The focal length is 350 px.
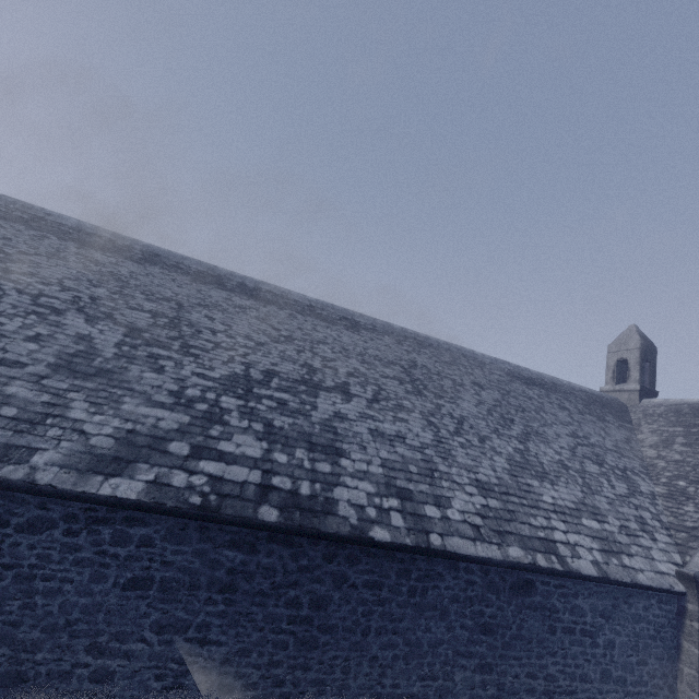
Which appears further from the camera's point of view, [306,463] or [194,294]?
[194,294]

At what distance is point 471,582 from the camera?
673cm

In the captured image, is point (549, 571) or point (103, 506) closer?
point (103, 506)

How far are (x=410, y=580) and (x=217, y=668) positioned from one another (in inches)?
132

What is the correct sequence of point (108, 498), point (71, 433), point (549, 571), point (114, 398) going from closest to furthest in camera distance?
point (108, 498) → point (71, 433) → point (114, 398) → point (549, 571)

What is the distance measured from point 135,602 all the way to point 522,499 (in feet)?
26.4

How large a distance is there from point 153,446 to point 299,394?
3.40m

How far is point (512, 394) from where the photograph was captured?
13.1 m

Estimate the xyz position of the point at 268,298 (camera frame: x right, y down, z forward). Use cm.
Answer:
(-292, -182, 1253)

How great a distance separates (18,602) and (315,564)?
412 cm

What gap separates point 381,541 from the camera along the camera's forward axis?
615 cm

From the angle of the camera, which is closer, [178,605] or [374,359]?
[178,605]

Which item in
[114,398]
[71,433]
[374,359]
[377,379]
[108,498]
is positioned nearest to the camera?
[108,498]

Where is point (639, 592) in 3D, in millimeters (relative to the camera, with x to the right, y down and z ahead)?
(6563, 5500, 7910)

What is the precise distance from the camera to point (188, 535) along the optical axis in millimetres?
5473

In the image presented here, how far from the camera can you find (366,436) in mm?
8188

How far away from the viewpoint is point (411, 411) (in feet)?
31.9

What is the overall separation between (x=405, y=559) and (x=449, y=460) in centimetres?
285

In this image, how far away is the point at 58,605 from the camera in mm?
4887

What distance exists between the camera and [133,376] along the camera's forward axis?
7152 mm

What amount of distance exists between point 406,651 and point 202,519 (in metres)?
4.34

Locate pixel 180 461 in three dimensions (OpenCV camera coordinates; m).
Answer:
(-2.87, 1.91, 5.95)

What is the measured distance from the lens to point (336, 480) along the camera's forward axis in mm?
6867
